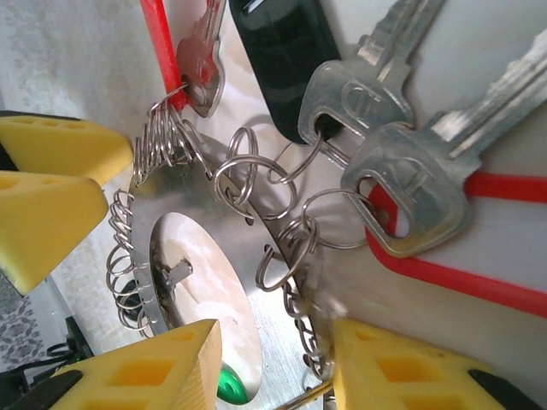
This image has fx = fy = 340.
**Camera-to-spot at (445, 137) range? Give it in centimetres.**
6.2cm.

**Can you tell if the spot at (260, 25) is more than 6cm away from the camera? Reply YES or NO.**
YES.

**Need the closer of the spot at (395, 284) and the spot at (526, 200) to the camera.**
The spot at (526, 200).

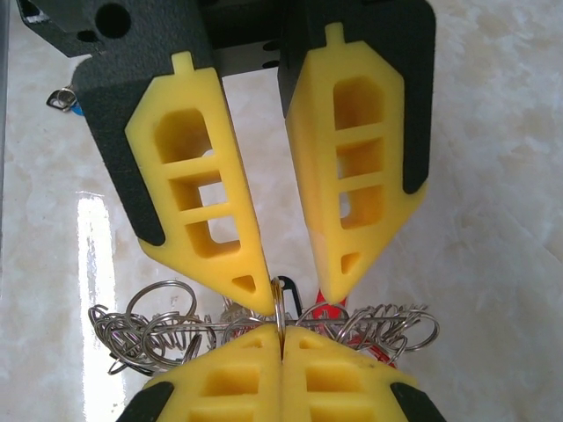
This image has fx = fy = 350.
**Camera-to-spot at (259, 55) range? Give it in centimetres.**
10.9cm.

**Can you tell if the spot at (113, 167) is more than 14cm away from the camera? Reply YES or NO.**
NO.

**Need the closer of the spot at (140, 269) and the spot at (485, 75) to the camera.**
The spot at (140, 269).

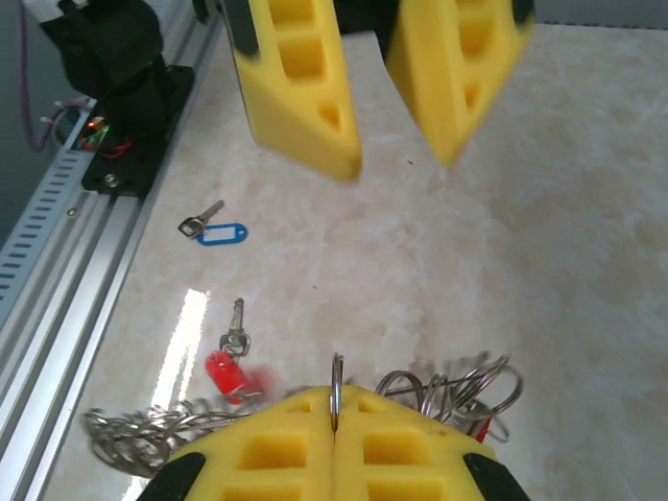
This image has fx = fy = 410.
**Camera-to-spot at (94, 214) range? Give it in centimetres.**
41.4cm.

**Can you tell if the spot at (77, 406) is more than 10cm away from the camera? Reply YES or NO.**
YES.

**Need the closer of the spot at (508, 164) and the spot at (633, 279) to the camera.**
The spot at (633, 279).

